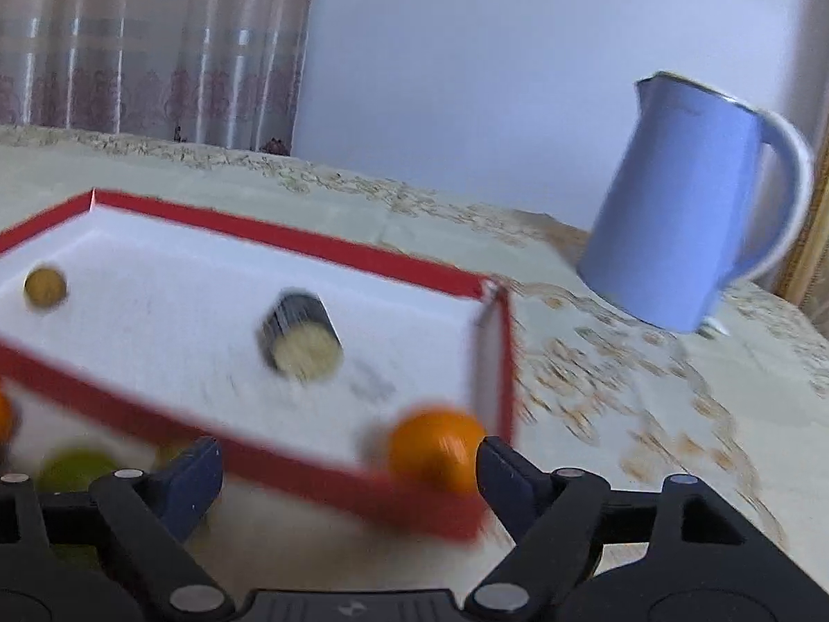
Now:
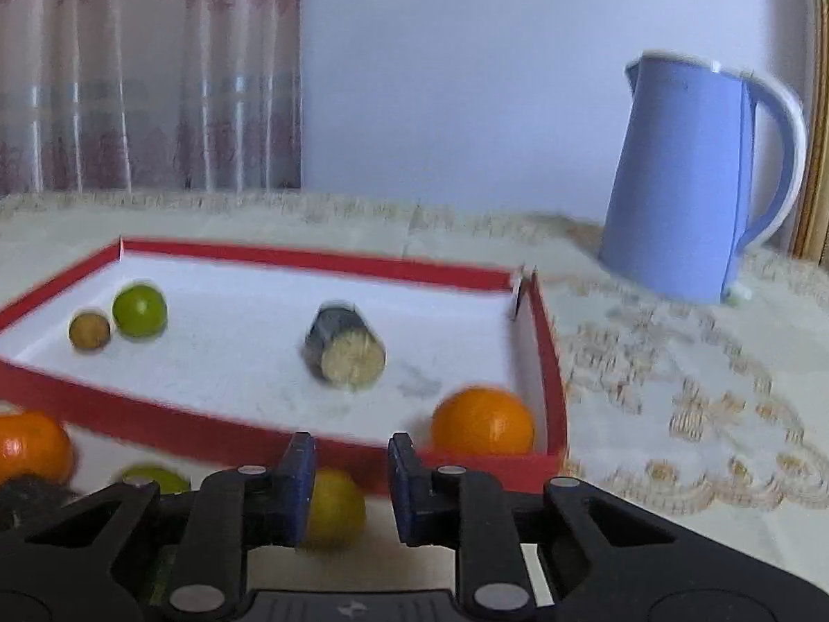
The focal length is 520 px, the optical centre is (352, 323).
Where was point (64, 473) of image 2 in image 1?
[2, 441]
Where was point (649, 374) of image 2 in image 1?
[611, 403]
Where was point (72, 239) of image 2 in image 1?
[47, 181]
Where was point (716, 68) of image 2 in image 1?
[730, 100]
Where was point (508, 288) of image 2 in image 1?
[479, 295]
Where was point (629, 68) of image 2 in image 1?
[640, 82]
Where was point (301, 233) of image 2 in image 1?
[278, 201]
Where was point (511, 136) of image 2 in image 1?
[510, 128]
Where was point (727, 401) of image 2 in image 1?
[686, 443]
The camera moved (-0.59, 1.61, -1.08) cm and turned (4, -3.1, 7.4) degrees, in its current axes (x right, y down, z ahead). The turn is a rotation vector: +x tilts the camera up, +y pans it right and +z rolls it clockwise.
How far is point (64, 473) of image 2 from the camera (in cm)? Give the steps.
Same point in image 1: (2, 441)
Lens distortion: too large to triangulate
Depth ≈ 18.7 cm
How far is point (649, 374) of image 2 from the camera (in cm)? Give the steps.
Same point in image 1: (611, 403)
Lens distortion: too large to triangulate
Depth ≈ 29.9 cm
